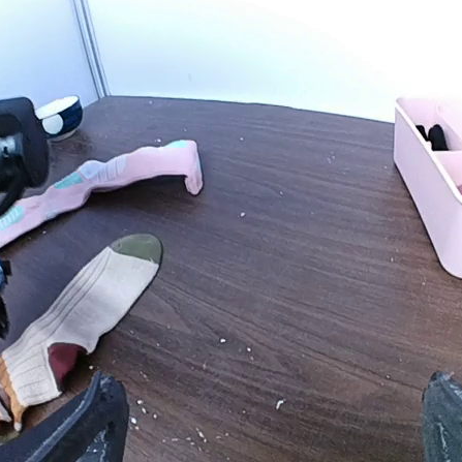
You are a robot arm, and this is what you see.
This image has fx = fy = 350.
Where is the beige sock at (29, 371) relative to my fingertips, in my own frame in inches? Leave out the unit. Positive means right and up and forward. Answer: [-7.7, -4.7, +3.4]
